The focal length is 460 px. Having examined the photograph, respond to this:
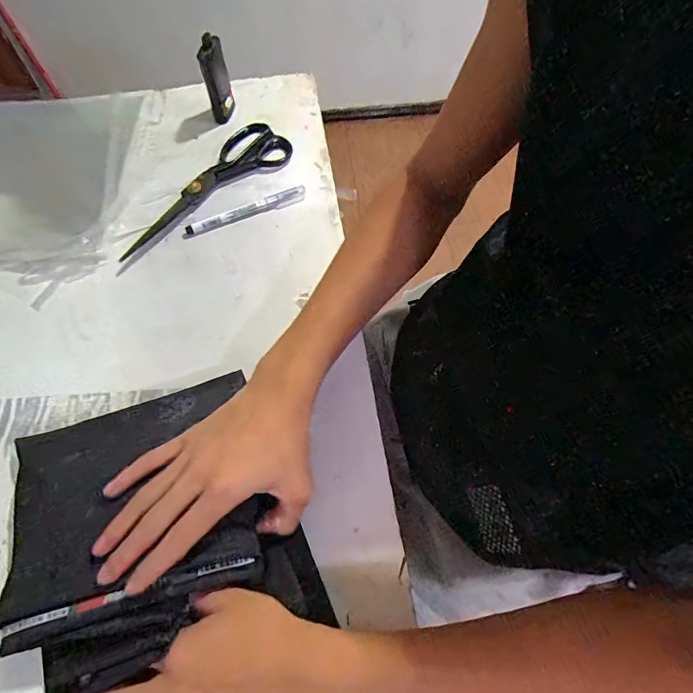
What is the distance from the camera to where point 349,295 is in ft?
1.23

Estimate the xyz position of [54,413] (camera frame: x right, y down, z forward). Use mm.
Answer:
(-266, 61, 403)

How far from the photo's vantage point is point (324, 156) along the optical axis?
54.8cm

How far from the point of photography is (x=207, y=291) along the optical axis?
467 mm

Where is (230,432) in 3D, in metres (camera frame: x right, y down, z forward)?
(-0.084, 0.061, 0.325)

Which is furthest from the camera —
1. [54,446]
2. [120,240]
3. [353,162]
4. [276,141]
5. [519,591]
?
[353,162]

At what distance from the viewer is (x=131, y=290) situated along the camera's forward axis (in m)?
0.46

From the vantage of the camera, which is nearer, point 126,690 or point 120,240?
point 126,690

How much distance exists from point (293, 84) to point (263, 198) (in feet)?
0.67

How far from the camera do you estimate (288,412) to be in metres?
0.34

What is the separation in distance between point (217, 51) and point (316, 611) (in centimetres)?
58.9

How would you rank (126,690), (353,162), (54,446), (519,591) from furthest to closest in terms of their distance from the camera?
(353,162) > (519,591) > (54,446) > (126,690)

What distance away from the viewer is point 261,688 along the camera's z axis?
0.28 meters

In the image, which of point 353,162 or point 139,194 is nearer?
point 139,194

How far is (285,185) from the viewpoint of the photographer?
0.52 meters

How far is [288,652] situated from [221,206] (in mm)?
420

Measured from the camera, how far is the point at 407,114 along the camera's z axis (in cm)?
186.4

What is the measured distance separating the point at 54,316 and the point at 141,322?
0.09 metres

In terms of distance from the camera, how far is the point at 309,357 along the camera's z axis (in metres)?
0.35

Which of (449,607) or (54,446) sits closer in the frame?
(54,446)

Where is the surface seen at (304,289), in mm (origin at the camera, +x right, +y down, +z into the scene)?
(-44, -59, 464)

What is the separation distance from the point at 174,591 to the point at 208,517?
0.175 ft

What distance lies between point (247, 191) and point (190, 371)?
8.60 inches
